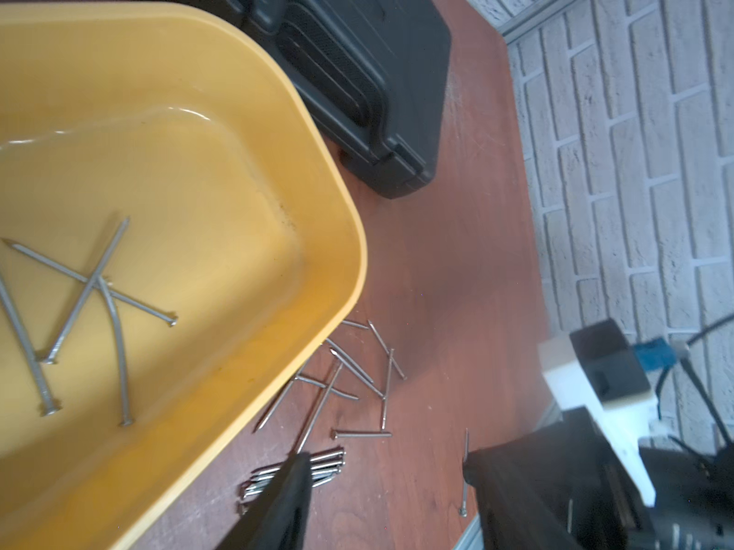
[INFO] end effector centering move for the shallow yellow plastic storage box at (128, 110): Left: 14.9 centimetres and up: 9.2 centimetres.
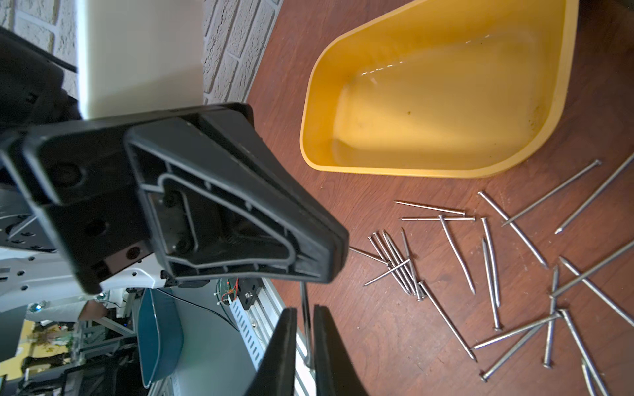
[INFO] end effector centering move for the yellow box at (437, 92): Right: 14.4 centimetres and up: 7.2 centimetres.
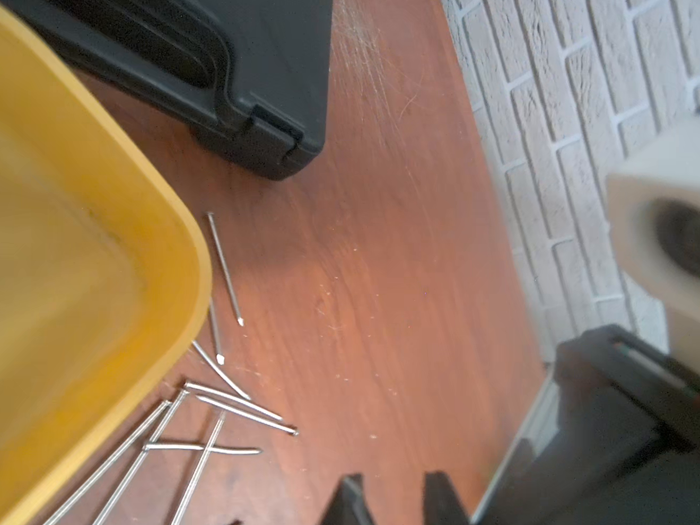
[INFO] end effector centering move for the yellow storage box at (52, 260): Left: 17.0 centimetres and up: 1.8 centimetres.
